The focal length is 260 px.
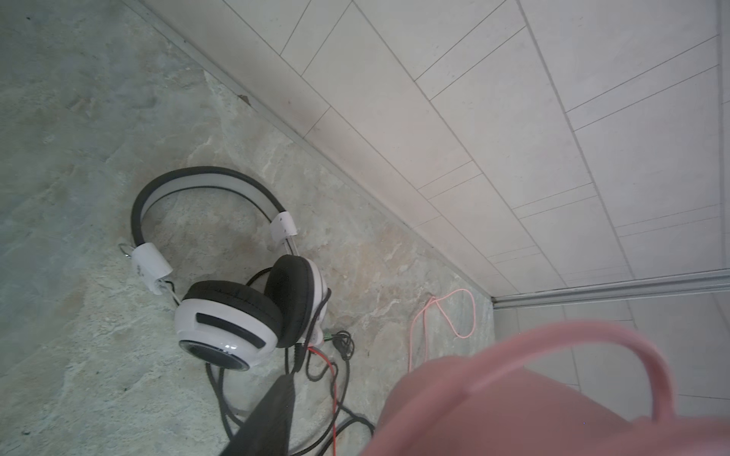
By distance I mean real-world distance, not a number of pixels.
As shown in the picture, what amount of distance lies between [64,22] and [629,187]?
0.813 m

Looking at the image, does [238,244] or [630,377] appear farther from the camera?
[630,377]

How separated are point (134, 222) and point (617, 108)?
590 millimetres

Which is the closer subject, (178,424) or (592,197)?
(178,424)

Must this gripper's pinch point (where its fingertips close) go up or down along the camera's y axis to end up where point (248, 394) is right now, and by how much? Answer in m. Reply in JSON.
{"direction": "down", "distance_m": 0.117}

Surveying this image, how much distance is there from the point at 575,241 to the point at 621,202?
5.20 inches

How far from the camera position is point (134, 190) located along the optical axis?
0.279m

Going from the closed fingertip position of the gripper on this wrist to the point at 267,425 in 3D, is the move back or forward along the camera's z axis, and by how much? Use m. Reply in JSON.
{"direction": "back", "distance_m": 0.025}

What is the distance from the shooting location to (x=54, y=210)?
235 mm

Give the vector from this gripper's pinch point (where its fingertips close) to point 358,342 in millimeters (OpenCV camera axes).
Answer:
(12, 107, 335)

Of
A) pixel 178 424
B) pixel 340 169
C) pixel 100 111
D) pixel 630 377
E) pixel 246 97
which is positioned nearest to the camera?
pixel 178 424

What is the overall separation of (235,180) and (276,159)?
0.098 meters

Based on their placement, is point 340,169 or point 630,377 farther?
point 630,377

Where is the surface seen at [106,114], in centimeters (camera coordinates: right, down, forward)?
(-26.8, -13.3, 27.9)

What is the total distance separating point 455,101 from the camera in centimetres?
38.2

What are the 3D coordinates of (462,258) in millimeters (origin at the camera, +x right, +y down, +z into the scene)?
(313, 43, 726)

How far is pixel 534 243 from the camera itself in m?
0.610

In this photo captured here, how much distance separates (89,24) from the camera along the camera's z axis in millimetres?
289

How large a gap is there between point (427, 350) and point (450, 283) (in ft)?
0.661

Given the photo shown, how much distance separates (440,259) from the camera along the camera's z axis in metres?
0.678

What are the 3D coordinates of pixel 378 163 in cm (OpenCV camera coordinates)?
(5.2, -14.7, 50.7)

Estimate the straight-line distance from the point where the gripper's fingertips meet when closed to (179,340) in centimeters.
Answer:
20.1

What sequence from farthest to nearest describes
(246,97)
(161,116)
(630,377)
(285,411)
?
(630,377), (246,97), (161,116), (285,411)

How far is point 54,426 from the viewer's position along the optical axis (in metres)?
0.205

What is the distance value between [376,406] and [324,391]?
110 millimetres

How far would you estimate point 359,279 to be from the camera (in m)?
0.465

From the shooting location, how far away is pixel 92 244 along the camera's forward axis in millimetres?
247
